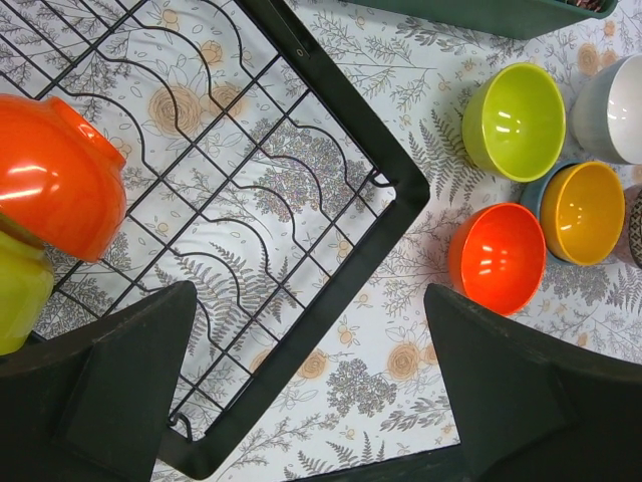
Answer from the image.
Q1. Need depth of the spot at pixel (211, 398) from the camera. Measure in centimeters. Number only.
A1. 31.7

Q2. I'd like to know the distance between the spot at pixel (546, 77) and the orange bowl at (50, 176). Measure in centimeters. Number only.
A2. 42.2

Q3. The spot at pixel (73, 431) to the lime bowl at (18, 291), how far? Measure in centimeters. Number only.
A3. 16.4

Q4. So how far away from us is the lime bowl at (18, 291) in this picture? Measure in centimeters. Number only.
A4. 20.1

